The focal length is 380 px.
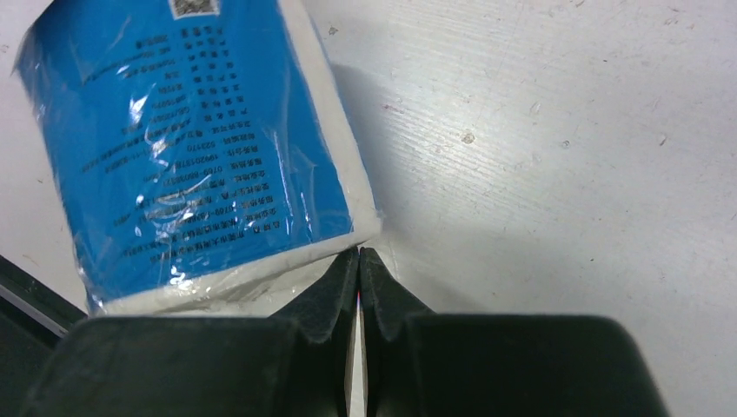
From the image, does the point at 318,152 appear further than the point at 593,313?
No

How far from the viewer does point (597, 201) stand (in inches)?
6.60

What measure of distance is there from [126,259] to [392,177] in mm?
122

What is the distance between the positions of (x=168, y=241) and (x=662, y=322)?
19.6 centimetres

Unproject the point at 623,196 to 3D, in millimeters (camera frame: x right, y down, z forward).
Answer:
(114, -5, 165)

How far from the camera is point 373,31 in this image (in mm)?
198

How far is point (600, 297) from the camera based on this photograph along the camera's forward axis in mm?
166

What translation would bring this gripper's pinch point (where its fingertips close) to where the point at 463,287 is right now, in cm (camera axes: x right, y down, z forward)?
(5.0, 2.1, 3.3)

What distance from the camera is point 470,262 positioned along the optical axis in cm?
18.2

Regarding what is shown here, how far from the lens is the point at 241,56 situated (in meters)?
0.122

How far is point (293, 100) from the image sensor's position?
128 mm

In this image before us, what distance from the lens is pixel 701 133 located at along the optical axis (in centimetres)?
15.8

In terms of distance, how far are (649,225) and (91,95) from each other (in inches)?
8.56

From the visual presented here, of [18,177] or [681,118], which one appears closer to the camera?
[681,118]

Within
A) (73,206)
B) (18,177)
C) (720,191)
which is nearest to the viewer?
(73,206)

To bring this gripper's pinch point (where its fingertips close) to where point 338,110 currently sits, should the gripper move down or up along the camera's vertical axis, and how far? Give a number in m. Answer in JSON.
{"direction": "up", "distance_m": 0.053}

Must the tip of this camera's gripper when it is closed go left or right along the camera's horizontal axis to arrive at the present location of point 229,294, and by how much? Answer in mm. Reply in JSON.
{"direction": "left", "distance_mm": 39}

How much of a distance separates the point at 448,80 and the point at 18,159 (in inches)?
12.01

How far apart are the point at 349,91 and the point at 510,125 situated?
3.29 inches

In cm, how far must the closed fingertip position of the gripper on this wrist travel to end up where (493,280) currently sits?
7.2

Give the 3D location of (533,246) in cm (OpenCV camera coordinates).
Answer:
(7.8, 1.8, 17.5)

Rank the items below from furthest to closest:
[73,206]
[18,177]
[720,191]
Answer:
[18,177], [720,191], [73,206]

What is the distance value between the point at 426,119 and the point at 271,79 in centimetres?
8.9

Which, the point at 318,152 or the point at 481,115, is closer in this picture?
the point at 318,152

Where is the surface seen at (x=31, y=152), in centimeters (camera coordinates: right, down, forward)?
(-23.9, -4.0, 26.6)

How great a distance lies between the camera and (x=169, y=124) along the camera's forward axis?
11.4 centimetres

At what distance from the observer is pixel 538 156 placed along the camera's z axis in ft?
0.574
